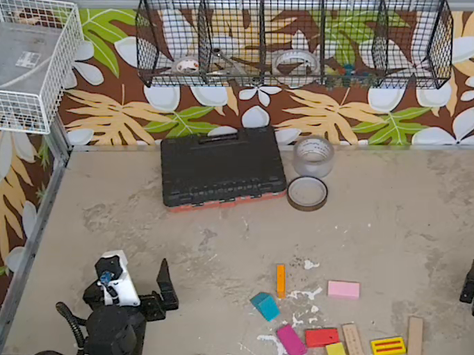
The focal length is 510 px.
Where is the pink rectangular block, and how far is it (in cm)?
(338, 290), 97.7 cm
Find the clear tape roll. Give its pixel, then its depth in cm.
(313, 154), 121.4 cm
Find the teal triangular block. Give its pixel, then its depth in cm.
(269, 306), 94.7 cm
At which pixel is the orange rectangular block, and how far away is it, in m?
(281, 271), 0.991 m
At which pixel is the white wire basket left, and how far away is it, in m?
(5, 61), 0.872 m
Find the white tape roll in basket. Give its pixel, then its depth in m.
(292, 62), 1.001 m
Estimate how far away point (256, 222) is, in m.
1.09
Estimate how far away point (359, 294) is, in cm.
96.7
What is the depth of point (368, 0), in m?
0.94
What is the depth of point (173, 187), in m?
1.09
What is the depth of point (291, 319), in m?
0.95
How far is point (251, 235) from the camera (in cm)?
107.6
